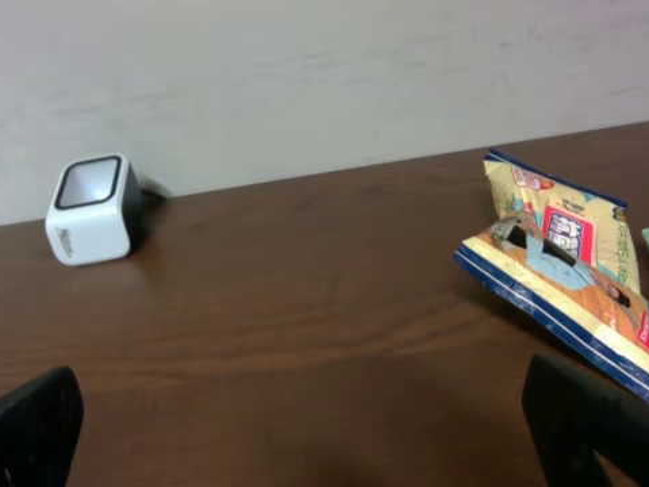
The surface at column 395, row 334 sits 34 centimeters from the camera.
The picture puts the surface at column 618, row 268 at a depth of 33 centimeters.
The surface at column 644, row 125 is at a depth of 61 centimeters.
The surface at column 392, row 236 appears at a camera distance of 45 centimeters.
